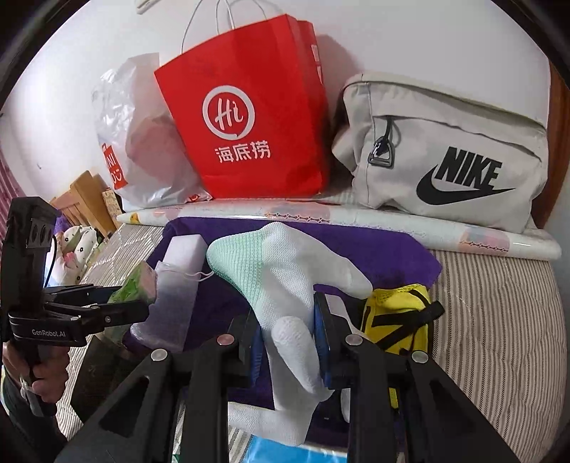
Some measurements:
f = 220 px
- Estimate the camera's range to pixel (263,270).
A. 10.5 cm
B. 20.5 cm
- A. 10.5 cm
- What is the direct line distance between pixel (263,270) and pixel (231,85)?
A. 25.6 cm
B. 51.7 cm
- A. 25.6 cm
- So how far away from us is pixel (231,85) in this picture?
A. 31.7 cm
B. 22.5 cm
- B. 22.5 cm
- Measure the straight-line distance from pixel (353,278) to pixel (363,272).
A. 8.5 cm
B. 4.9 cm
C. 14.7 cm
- A. 8.5 cm
